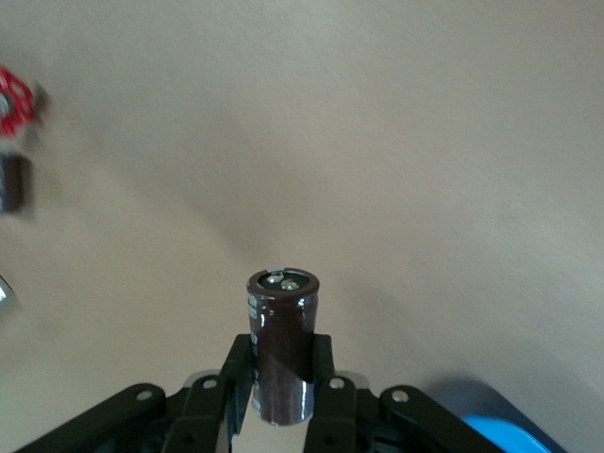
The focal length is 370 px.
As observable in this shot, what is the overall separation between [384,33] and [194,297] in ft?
0.746

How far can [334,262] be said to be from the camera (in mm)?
257

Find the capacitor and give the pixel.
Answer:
(282, 344)

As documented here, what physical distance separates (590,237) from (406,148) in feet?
0.407

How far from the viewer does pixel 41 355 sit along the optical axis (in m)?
0.334

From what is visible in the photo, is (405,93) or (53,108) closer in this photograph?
(405,93)

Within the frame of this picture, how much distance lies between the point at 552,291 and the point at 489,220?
63 mm

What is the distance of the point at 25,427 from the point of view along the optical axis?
363 millimetres

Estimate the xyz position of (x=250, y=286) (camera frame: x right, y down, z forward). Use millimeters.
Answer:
(-22, 22, 146)

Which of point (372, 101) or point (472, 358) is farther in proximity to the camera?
point (472, 358)

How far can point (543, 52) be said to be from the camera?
202 mm

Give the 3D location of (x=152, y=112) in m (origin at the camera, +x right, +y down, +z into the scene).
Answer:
(-0.107, -0.082, 0.255)

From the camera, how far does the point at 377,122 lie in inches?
8.99

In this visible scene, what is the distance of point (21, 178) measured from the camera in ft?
0.946

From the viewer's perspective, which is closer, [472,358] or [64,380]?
[472,358]

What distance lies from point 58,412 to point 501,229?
0.420 metres

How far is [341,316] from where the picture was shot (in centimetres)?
26.7

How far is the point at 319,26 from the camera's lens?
0.221 m
